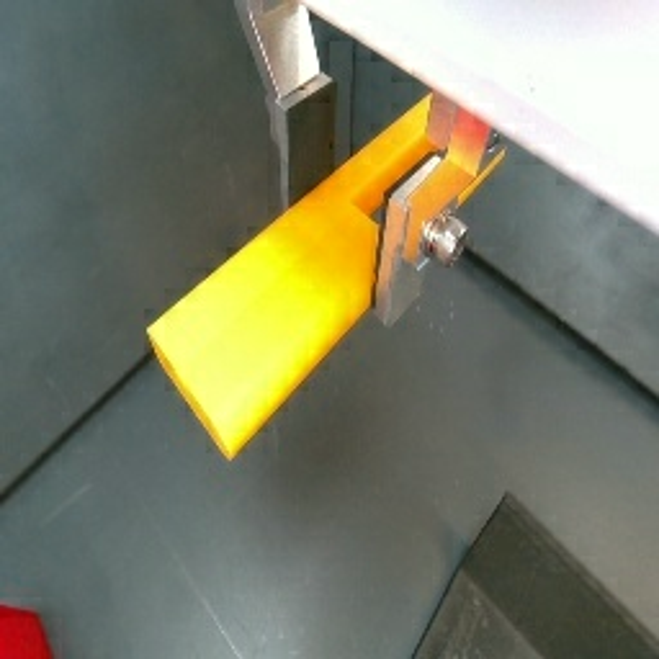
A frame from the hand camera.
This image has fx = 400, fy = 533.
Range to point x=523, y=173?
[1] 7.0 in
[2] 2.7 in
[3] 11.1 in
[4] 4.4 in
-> 3
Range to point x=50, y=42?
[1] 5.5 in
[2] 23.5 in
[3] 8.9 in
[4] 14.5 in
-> 3
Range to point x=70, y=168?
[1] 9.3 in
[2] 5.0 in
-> 1
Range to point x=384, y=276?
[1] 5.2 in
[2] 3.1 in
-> 1
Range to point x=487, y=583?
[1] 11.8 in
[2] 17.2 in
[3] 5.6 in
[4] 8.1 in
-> 4
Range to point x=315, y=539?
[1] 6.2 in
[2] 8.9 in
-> 2
